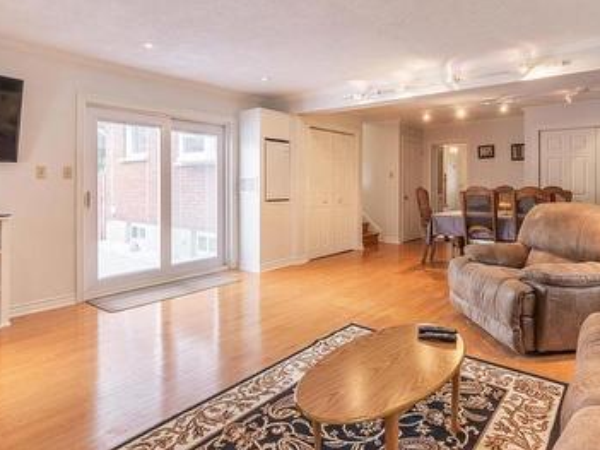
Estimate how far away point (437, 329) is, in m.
2.105
